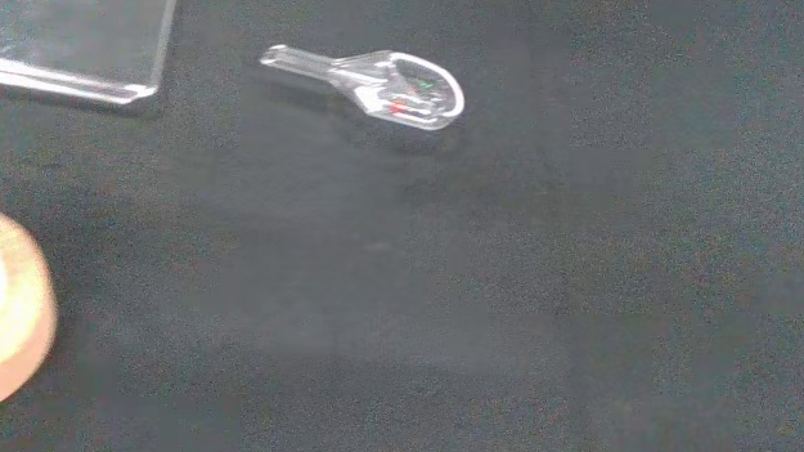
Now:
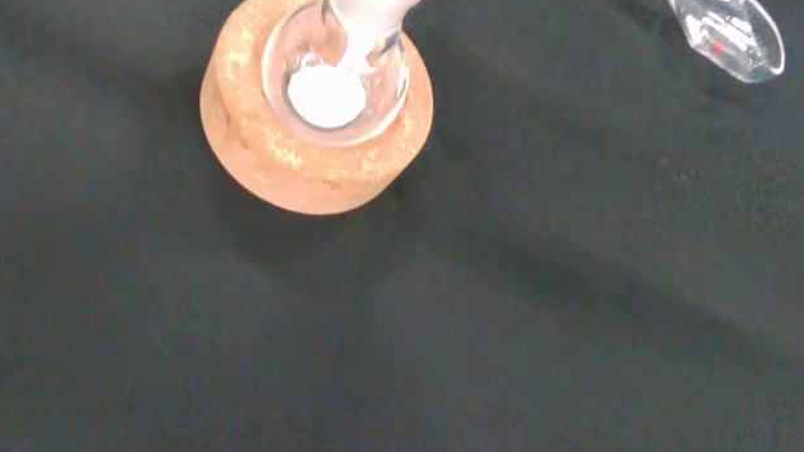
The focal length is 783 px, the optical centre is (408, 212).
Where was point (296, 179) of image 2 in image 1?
out of view
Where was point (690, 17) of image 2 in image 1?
[360, 89]
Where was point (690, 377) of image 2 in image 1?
[411, 443]
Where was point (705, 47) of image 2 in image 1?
[385, 111]
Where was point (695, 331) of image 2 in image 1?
[412, 393]
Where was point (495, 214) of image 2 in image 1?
[167, 351]
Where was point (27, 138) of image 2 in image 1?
out of view
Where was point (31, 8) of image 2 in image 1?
out of view
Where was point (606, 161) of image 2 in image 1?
[290, 256]
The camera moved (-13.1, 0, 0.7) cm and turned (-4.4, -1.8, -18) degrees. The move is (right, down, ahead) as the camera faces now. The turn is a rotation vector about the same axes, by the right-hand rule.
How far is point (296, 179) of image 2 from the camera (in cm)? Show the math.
In image 1: out of view, so can't triangulate
Estimated depth ~ 25.7 cm
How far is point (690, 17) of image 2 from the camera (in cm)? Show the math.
In image 1: (360, 89)
Lens distortion: small
Corrected for the turn = (360, 89) rotated by (4.4, 1.8, 18) degrees = (434, 22)
Shift in x = 434 - 690 = -256 px
Pixels from centre = 434 - 408 = 26 px
Depth = (focal length * move right - pixels from centre * move ahead) / shift = (783 * (-13.1) - 26 * 0.7) / (-256) = (-10257.3 - 18.2) / (-256) = -10275.5 / (-256) = 40.1 cm
